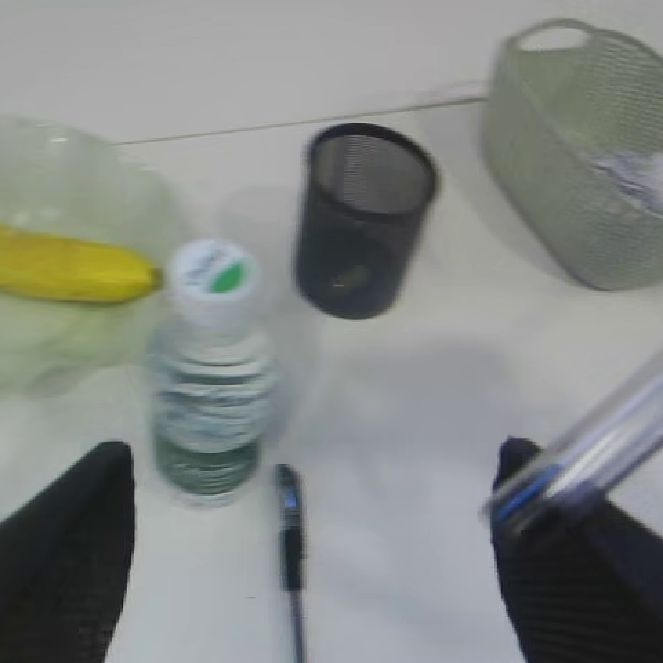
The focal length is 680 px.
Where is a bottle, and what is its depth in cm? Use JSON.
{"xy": [212, 362], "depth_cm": 27.1}
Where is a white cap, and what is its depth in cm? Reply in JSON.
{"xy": [212, 272], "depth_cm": 24.5}
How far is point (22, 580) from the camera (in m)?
0.08
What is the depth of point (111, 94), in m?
0.57
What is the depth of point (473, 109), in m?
0.64
